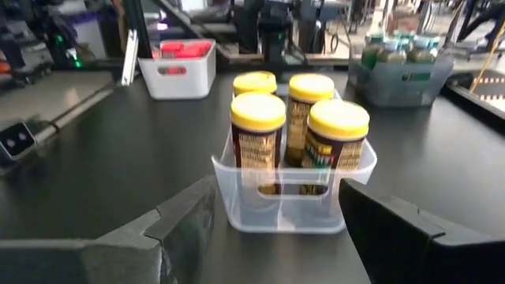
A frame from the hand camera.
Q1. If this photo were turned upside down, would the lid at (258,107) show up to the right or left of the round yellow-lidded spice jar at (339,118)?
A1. right

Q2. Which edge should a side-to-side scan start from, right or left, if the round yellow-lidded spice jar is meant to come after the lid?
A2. left

